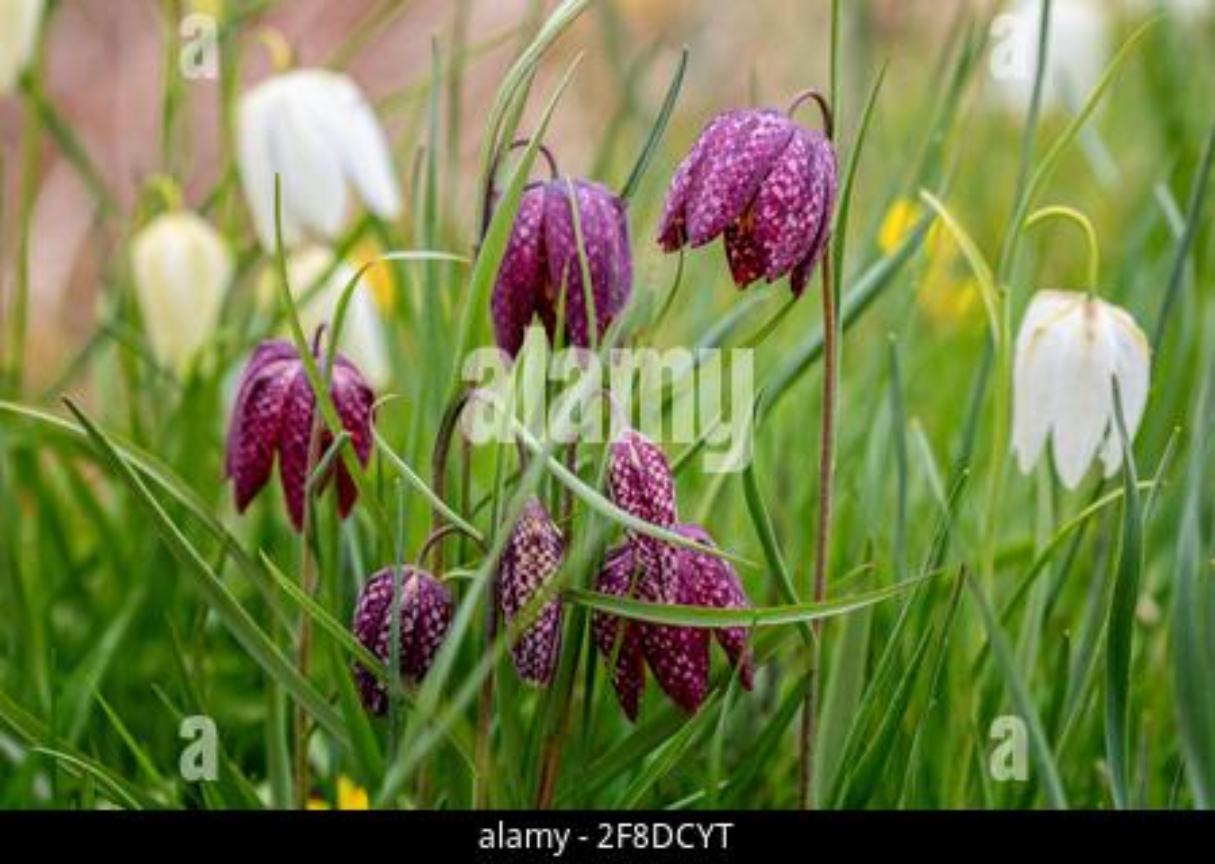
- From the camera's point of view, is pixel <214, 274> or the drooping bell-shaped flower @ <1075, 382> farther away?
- pixel <214, 274>
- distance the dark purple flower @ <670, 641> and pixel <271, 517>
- about 262 millimetres
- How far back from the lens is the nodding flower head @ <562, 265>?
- about 658 millimetres
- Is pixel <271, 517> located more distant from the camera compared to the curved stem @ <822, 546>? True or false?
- true
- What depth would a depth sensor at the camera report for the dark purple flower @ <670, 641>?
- about 665 millimetres
